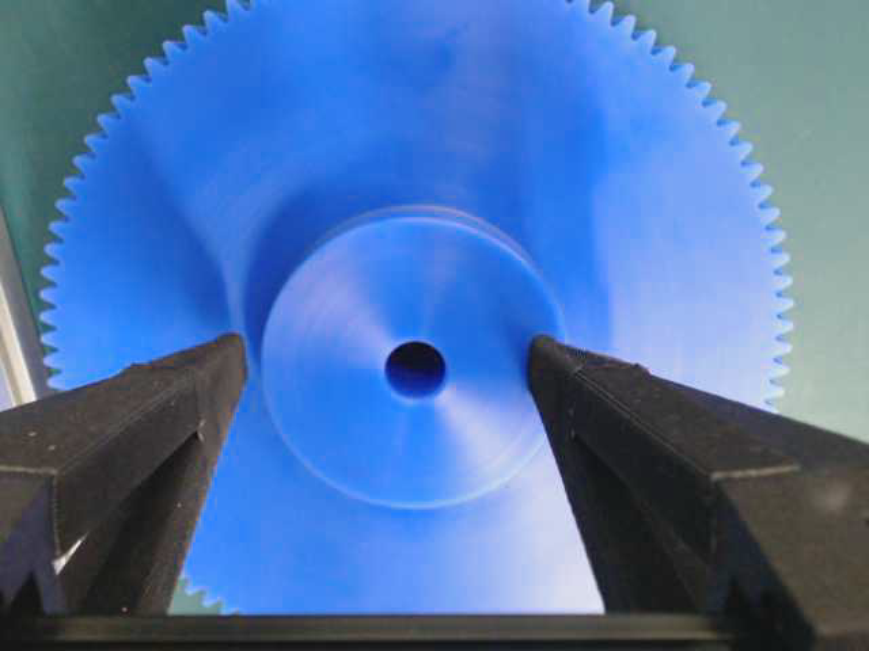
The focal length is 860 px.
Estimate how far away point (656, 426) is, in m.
0.113
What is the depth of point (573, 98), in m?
0.159
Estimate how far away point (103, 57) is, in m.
0.165
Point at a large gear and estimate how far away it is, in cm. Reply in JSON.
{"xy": [406, 151], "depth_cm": 16.1}
